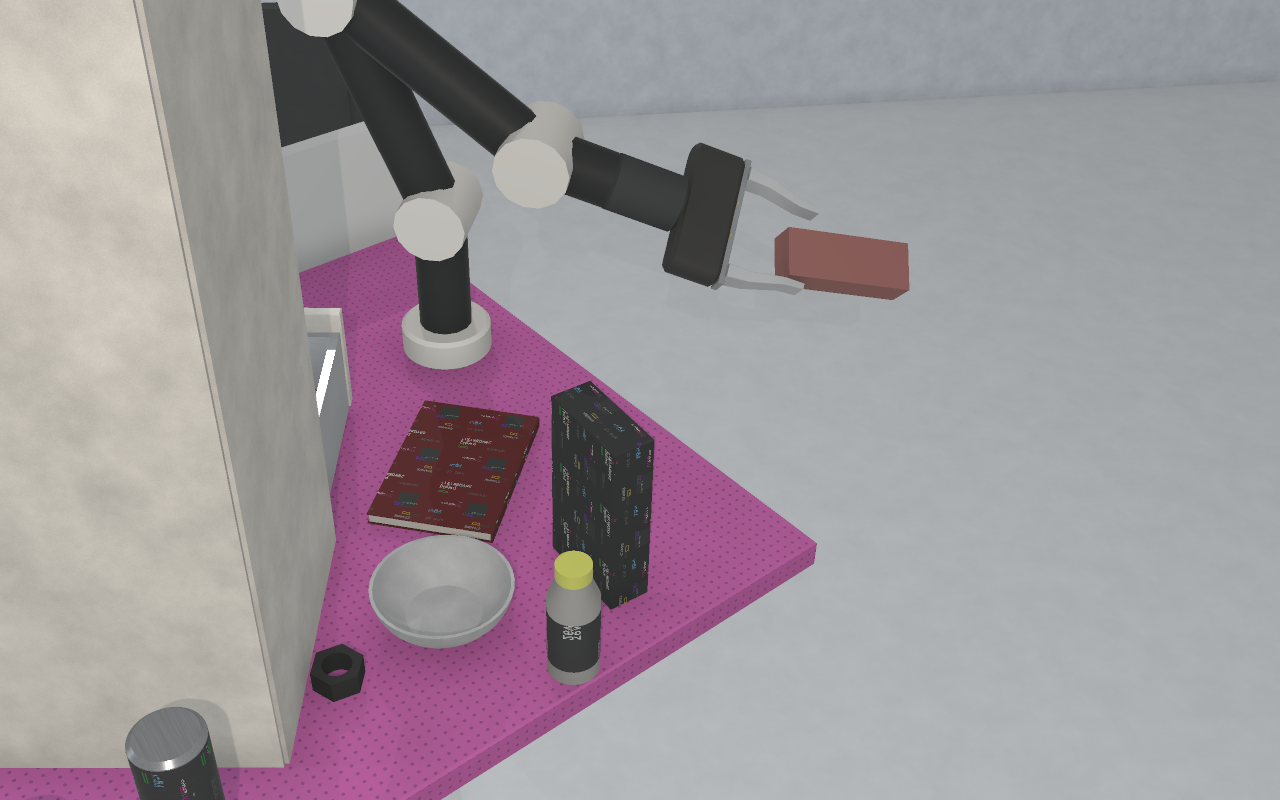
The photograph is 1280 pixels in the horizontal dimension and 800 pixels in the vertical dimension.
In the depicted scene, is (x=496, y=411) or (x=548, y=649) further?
(x=496, y=411)

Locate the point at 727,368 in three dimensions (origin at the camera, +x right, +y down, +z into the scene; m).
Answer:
(0.192, -0.069, 3.089)

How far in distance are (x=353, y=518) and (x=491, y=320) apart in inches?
13.38

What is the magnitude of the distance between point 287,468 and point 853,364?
2.182 m

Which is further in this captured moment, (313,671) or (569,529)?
(569,529)

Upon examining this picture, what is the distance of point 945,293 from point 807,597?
1.095m

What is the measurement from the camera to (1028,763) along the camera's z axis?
226.9cm

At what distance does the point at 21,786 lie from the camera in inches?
41.62

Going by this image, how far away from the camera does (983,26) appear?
4061mm

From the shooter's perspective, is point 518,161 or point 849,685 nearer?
point 518,161

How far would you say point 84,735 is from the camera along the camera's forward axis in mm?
1049

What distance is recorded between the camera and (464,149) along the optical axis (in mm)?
3845

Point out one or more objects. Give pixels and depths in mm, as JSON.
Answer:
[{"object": "bowl", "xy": [442, 590], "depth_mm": 1225}, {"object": "block", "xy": [843, 263], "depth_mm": 1371}]

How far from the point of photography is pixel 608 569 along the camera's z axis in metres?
1.193

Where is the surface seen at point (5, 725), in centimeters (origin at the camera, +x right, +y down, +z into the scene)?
(-46.8, 24.0, 104.0)

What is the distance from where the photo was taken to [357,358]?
149.5 centimetres

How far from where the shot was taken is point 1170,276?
344.2 centimetres

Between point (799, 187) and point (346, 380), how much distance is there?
2505 millimetres
